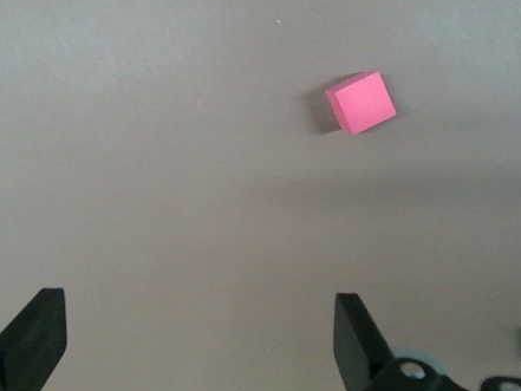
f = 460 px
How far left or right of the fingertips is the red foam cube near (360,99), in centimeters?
right: 17.1
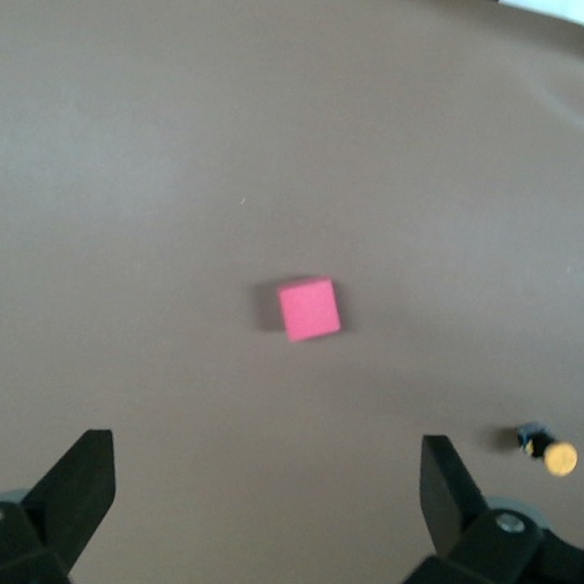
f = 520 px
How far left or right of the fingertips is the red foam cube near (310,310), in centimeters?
right: 2.1
